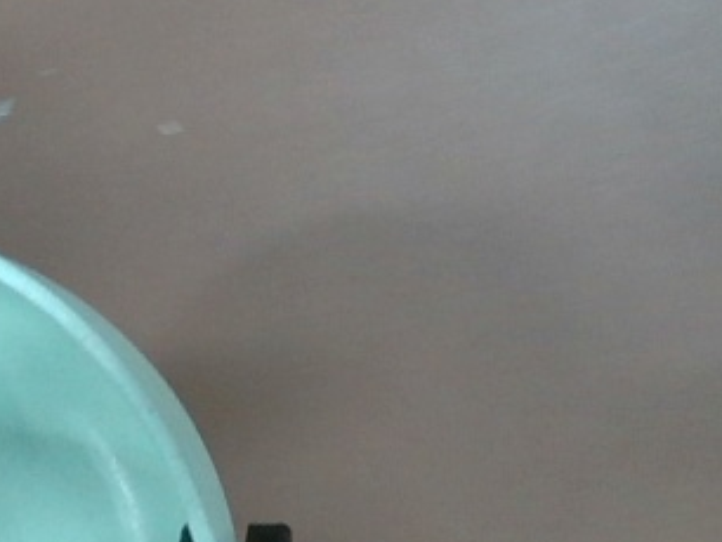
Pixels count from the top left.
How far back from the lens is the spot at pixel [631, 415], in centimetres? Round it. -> Roughly 31 cm.
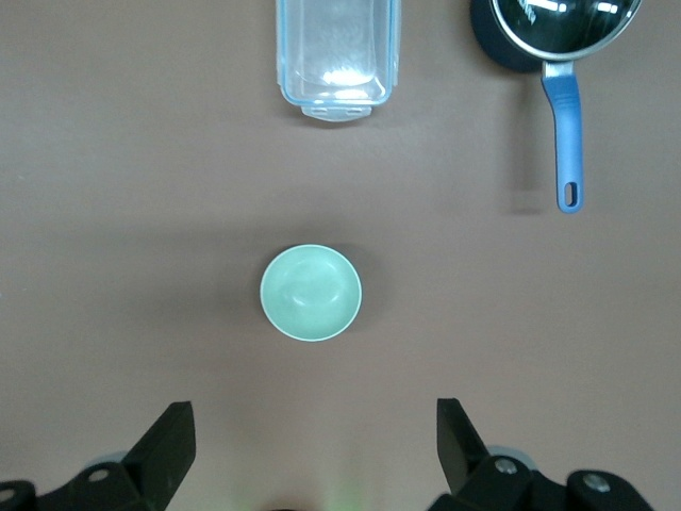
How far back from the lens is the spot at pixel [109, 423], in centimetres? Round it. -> Roughly 63 cm.
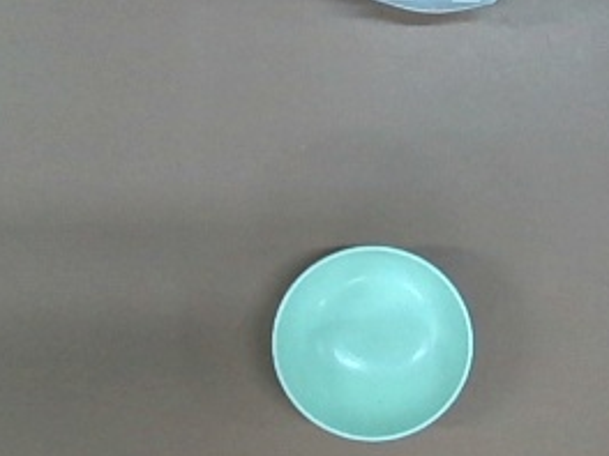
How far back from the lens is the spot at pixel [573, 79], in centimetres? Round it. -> Roughly 60 cm.
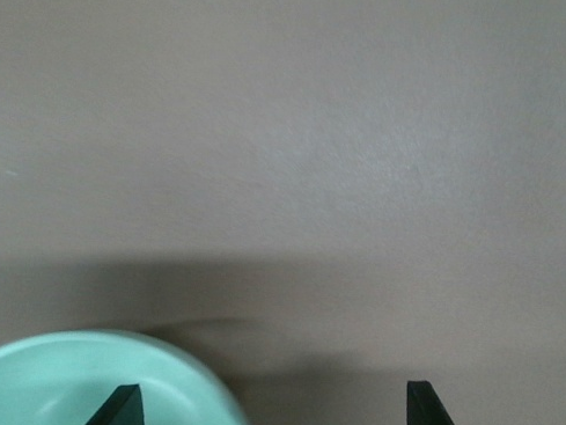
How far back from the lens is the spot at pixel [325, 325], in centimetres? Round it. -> Roughly 20 cm.
